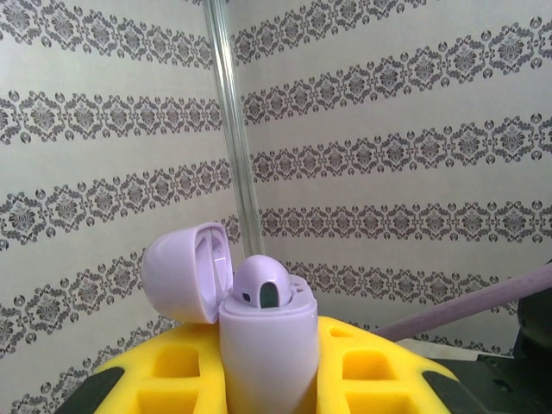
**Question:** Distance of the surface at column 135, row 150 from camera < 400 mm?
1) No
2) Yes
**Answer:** 1

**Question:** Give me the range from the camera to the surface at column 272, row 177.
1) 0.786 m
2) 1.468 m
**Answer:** 1

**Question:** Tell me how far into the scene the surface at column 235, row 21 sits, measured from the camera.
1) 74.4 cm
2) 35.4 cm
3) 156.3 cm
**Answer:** 1

